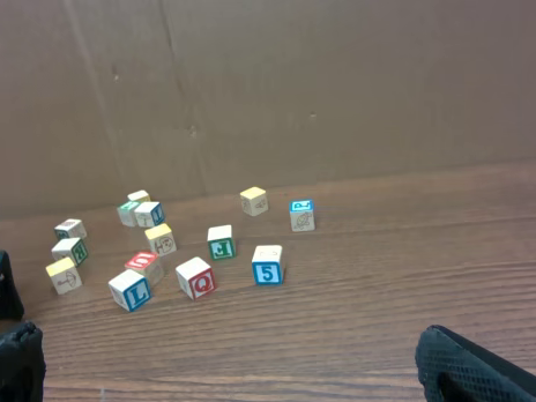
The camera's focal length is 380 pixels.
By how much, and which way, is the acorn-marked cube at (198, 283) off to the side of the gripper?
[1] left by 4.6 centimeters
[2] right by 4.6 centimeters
1

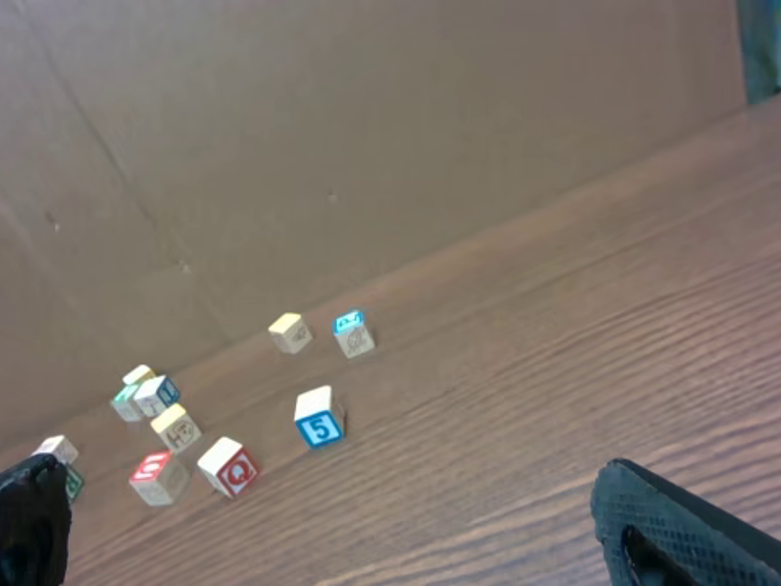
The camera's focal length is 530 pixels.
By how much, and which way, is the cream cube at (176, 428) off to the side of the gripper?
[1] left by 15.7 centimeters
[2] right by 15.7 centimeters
1

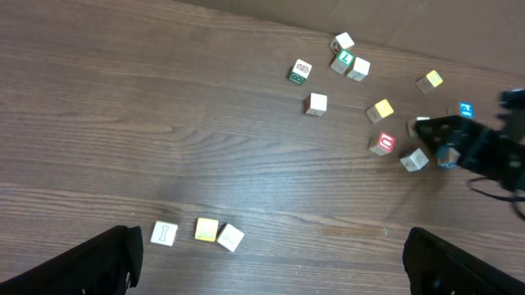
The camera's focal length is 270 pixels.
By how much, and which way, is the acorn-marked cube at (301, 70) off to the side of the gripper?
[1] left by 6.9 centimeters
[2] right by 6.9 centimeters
2

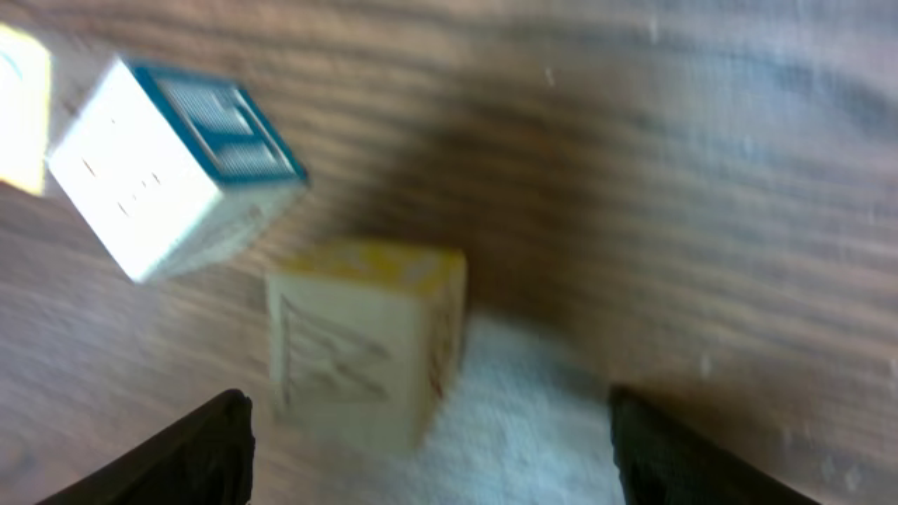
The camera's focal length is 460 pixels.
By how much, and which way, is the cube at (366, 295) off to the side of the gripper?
left by 1.2 centimeters

